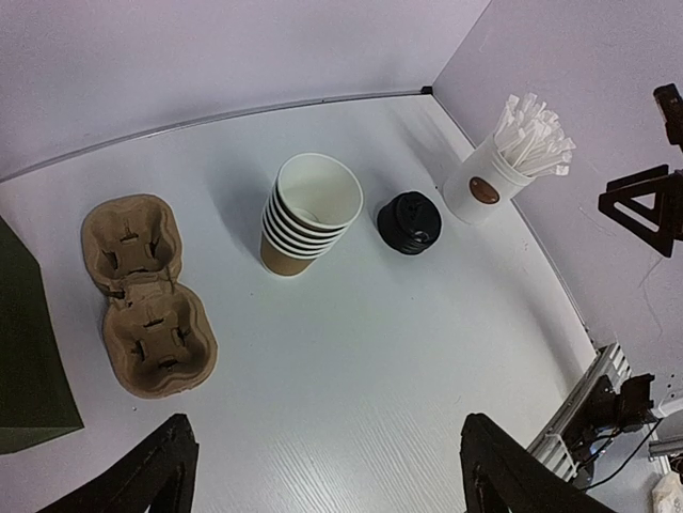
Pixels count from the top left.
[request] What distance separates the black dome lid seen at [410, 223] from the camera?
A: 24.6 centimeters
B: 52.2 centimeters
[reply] B
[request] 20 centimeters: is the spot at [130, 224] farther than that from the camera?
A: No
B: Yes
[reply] B
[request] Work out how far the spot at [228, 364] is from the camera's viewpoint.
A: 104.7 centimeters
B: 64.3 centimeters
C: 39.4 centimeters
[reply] C
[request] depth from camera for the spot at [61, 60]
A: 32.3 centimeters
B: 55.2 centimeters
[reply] A
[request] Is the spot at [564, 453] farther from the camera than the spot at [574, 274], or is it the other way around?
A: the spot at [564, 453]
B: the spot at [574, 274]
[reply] B
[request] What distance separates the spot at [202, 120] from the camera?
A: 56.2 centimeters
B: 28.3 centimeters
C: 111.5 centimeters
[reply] A
